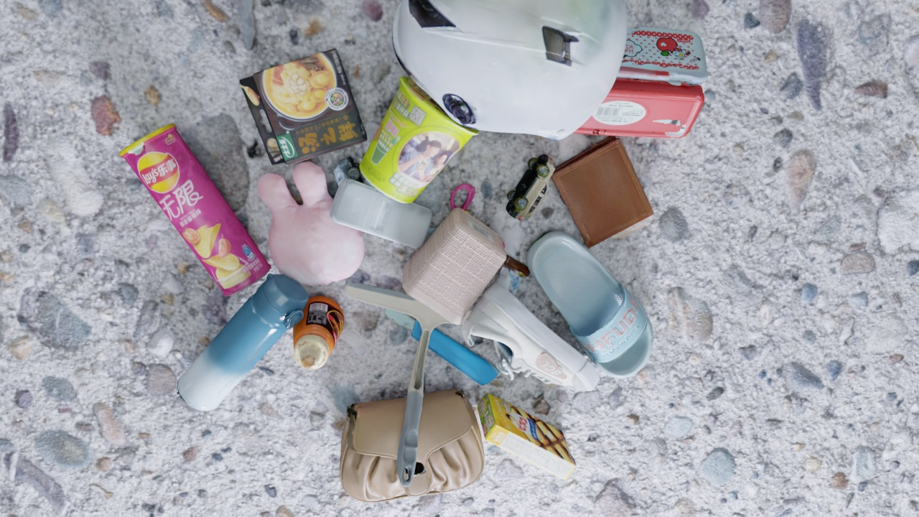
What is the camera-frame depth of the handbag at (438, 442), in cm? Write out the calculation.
Opposite edges: (341, 447), (483, 447)
Actual size parallel to the image plane ≈ 19.9 cm
Size in pixels = 483 - 341 = 142 px
Focal length ≈ 660 px
Distance = focal length × actual size / size in pixels = 660 × 19.9 / 142 = 92.5 cm
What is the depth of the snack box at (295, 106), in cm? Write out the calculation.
Opposite edges: (255, 125), (352, 92)
Actual size parallel to the image plane ≈ 12.3 cm
Size in pixels = √((352 - 255)² + (125 - 92)²) = 102 px
Distance = focal length × actual size / size in pixels = 660 × 12.3 / 102 = 79.6 cm
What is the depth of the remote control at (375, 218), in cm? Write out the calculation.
Opposite edges: (334, 197), (428, 231)
Actual size parallel to the image plane ≈ 12.3 cm
Size in pixels = √((428 - 334)² + (231 - 197)²) = 100 px
Distance = focal length × actual size / size in pixels = 660 × 12.3 / 100 = 81.2 cm
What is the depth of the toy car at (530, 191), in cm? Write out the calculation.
Opposite edges: (550, 157), (512, 216)
Actual size parallel to the image plane ≈ 9.2 cm
Size in pixels = √((550 - 512)² + (216 - 157)²) = 70 px
Distance = focal length × actual size / size in pixels = 660 × 9.2 / 70 = 86.7 cm
